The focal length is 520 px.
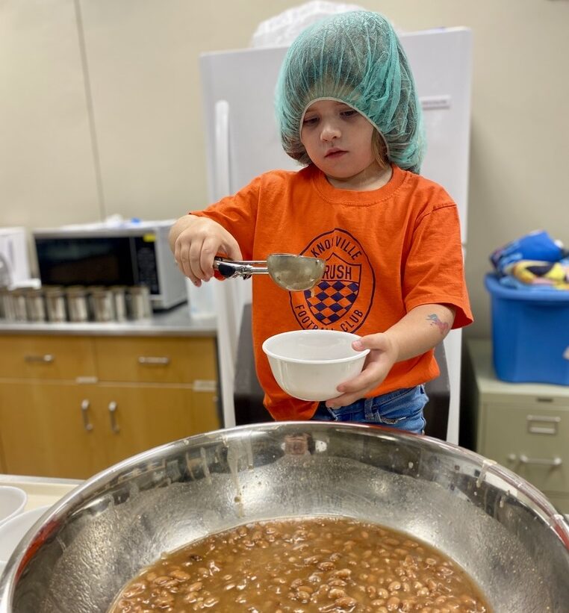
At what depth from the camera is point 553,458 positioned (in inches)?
73.0

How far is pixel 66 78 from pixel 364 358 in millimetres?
2538

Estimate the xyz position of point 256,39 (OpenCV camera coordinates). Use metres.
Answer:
(-0.10, -0.92, 1.81)

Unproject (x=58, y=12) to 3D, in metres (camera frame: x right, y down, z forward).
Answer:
(-1.08, -1.41, 2.52)

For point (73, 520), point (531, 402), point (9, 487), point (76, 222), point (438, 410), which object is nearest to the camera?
point (73, 520)

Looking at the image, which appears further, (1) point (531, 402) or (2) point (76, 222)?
(2) point (76, 222)

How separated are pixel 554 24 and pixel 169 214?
6.15 ft

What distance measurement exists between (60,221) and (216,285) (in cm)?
150

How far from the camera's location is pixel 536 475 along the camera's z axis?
188 centimetres

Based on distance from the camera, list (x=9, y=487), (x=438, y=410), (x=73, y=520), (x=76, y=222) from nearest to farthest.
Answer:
(x=73, y=520)
(x=9, y=487)
(x=438, y=410)
(x=76, y=222)

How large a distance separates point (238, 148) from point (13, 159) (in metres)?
1.68

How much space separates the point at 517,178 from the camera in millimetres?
2250

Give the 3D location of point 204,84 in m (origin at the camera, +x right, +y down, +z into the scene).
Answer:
(-0.26, -0.71, 1.67)

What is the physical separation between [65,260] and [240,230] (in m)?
1.56

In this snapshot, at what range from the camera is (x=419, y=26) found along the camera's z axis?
7.23 ft

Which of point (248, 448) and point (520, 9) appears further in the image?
point (520, 9)

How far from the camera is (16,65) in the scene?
2633 mm

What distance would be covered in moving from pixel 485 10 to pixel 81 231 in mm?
1896

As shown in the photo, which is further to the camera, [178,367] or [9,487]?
[178,367]

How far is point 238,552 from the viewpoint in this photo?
748 mm

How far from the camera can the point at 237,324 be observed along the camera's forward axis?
1769mm

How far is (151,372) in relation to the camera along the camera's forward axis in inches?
84.8

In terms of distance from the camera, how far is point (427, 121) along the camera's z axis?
5.18 feet
